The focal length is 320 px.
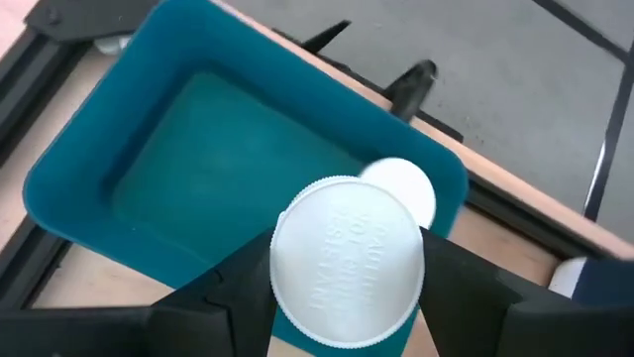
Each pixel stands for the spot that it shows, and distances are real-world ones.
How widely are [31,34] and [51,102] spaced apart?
0.04 m

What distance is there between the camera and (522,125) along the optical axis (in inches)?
51.92

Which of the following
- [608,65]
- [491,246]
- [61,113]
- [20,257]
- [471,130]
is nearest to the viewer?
[20,257]

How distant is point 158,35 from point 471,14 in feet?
4.95

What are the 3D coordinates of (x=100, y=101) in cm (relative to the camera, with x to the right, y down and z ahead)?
(-10.0, -3.7, 14.5)

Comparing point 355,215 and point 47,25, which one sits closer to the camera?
point 355,215

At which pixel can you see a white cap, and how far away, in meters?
(346, 263), 0.088 meters

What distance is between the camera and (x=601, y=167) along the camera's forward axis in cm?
138.8

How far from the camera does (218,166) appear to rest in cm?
21.0

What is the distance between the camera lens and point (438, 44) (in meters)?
1.27

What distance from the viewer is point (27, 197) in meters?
0.12

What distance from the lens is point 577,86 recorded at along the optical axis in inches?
55.87

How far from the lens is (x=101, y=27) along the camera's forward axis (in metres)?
0.18

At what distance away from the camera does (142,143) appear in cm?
19.7

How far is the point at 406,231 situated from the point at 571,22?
192.9 cm

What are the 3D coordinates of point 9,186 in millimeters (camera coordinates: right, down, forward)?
(-178, 3, 183)

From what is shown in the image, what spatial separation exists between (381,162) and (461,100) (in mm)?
1254

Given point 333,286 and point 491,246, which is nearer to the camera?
point 333,286
